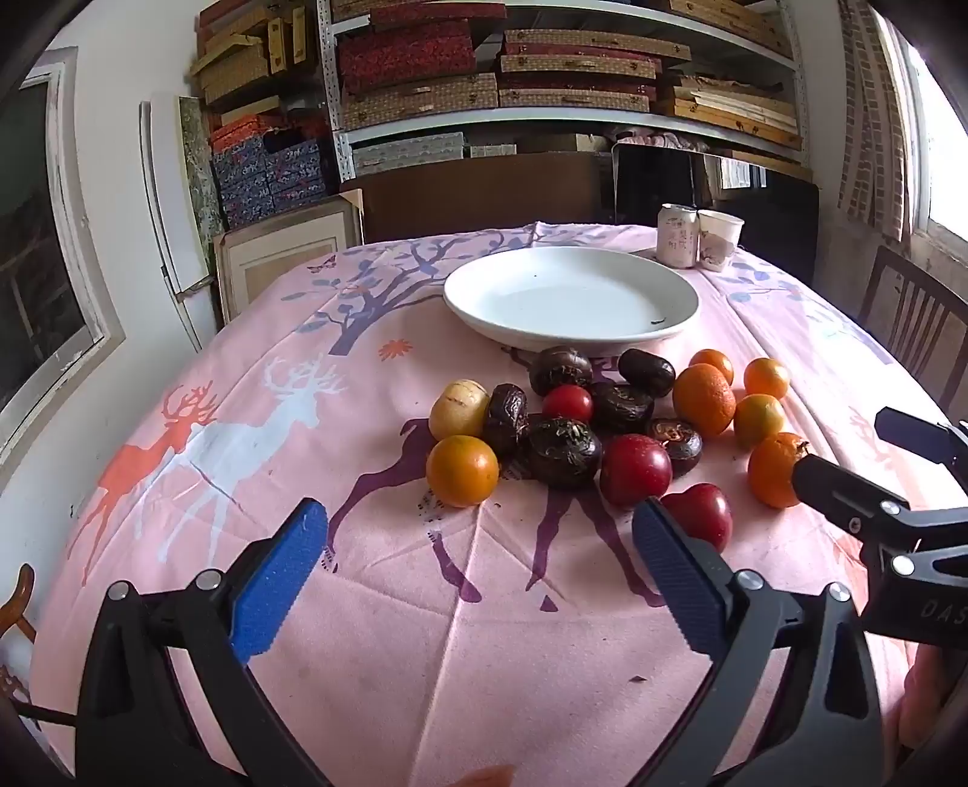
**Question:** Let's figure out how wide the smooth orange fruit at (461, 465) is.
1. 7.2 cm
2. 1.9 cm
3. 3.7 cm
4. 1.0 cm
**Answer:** 3

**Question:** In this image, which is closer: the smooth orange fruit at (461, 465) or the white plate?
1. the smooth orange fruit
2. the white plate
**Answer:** 1

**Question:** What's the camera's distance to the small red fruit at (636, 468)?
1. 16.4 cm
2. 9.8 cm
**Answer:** 1

